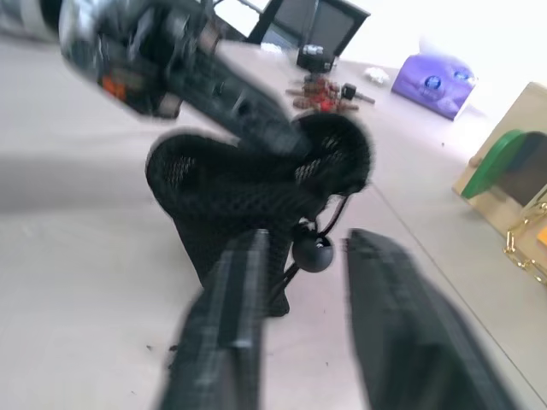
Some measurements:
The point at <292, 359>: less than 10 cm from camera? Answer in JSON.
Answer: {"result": false}
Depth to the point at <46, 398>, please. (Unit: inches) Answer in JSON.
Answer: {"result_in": 5.9}
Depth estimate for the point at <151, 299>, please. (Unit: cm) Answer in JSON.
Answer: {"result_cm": 19.6}
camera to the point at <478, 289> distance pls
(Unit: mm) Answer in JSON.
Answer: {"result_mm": 266}
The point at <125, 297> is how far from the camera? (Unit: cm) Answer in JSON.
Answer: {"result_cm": 19.3}
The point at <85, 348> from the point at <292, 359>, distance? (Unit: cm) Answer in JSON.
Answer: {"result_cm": 10.9}
